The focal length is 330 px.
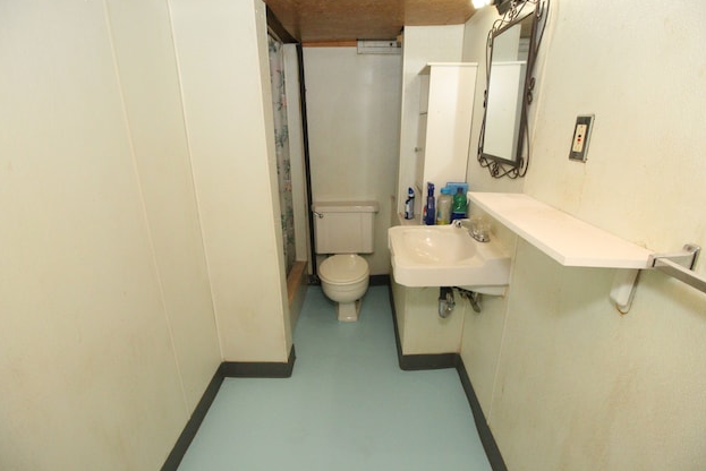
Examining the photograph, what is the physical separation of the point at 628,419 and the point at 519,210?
60 cm

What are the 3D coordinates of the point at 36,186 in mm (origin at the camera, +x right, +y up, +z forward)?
(-834, 130, 870)

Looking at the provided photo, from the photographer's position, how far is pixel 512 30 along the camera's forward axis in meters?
1.33

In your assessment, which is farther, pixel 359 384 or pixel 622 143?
pixel 359 384

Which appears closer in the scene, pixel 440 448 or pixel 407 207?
pixel 440 448

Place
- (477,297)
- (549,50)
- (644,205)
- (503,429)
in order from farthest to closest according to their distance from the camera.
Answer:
(477,297) > (503,429) > (549,50) > (644,205)

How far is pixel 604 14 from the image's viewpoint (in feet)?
2.75

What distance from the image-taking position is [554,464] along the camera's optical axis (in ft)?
3.36

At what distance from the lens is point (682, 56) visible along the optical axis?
2.07 feet

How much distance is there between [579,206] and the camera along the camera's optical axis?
3.10 ft

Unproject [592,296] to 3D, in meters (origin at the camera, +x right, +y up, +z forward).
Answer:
(0.64, -0.16, 0.87)

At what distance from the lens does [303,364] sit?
7.13 feet

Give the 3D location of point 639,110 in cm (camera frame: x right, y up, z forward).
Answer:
(65, 28, 73)

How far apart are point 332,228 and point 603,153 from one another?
7.06ft

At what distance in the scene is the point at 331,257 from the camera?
107 inches

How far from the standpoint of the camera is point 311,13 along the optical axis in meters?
1.84

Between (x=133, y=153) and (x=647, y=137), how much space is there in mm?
1564

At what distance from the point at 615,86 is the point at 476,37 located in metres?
1.20

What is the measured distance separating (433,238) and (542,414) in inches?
36.3

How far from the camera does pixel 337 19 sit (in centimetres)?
198

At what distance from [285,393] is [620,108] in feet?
6.58

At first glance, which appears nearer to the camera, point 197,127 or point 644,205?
point 644,205

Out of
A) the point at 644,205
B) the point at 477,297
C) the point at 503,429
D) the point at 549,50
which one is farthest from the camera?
the point at 477,297
